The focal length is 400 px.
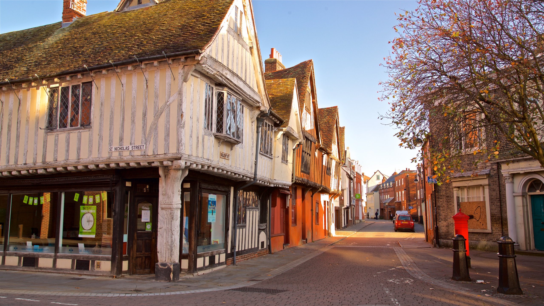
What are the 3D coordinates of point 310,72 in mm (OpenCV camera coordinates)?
(2228, -4644, 23172)

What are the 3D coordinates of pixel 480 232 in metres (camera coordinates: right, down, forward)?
(9.12, 3.47, 17.62)

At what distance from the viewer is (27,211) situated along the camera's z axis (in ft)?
40.7

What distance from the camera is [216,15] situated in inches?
463

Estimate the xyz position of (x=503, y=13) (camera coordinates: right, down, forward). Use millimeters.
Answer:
(5372, -3241, 9344)

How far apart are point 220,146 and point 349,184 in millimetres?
41104

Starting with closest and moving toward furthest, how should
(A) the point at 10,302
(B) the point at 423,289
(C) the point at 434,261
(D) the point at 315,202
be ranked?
(A) the point at 10,302, (B) the point at 423,289, (C) the point at 434,261, (D) the point at 315,202

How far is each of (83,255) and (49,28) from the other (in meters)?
9.51

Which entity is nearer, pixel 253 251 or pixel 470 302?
pixel 470 302

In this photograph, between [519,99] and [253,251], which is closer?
[519,99]

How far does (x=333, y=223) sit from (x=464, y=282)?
919 inches

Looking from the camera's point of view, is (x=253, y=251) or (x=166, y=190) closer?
(x=166, y=190)

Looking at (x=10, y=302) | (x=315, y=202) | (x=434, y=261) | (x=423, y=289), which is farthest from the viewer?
(x=315, y=202)

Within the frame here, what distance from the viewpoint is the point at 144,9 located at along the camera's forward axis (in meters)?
14.1

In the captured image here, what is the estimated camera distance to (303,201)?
2370 centimetres

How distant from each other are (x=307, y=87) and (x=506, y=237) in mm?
15375

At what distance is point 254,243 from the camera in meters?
15.9

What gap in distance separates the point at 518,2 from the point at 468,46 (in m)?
1.33

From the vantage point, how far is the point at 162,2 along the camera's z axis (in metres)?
14.2

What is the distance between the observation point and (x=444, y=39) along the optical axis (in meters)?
9.94

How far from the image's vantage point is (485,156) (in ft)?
58.5

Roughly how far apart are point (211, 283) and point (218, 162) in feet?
10.8

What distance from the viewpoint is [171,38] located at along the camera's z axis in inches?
435
